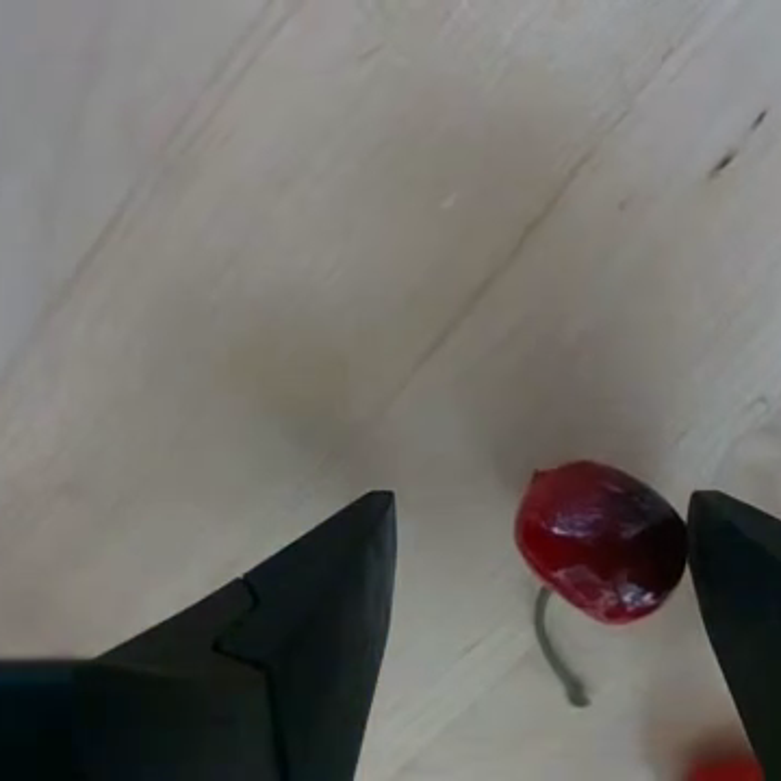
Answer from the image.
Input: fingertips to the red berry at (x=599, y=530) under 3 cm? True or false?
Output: True.
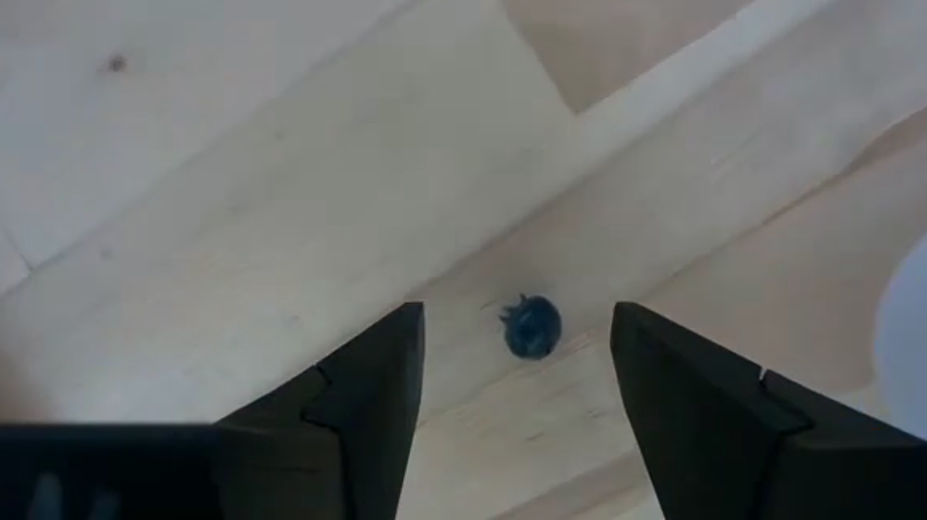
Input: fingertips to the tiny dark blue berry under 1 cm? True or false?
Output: False.
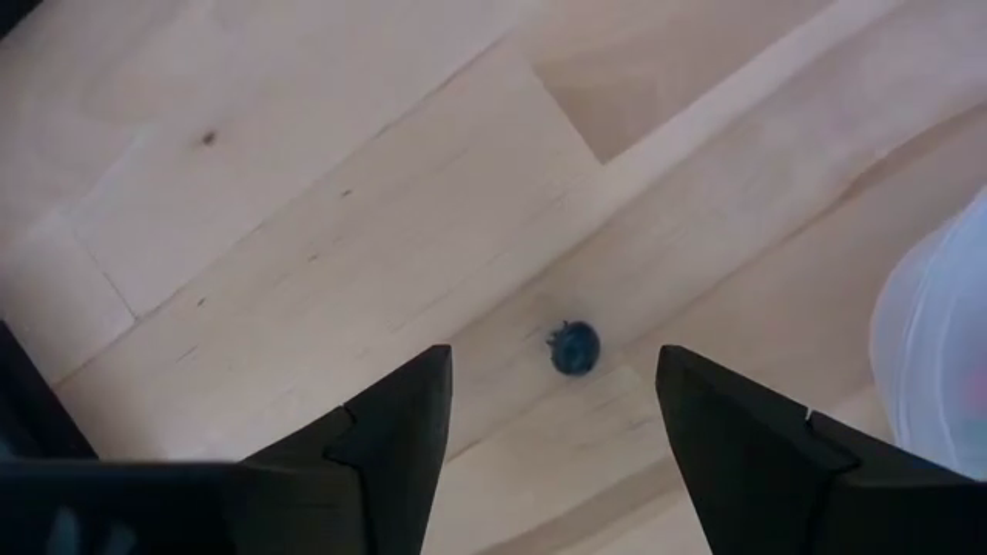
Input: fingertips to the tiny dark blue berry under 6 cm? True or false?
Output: True.
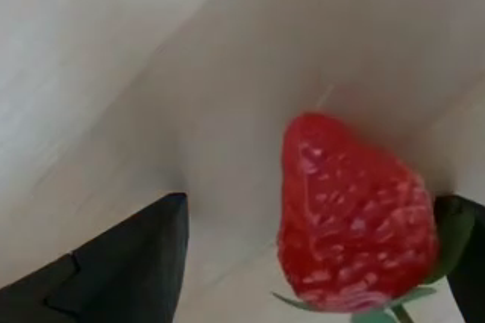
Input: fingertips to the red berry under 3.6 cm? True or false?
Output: True.
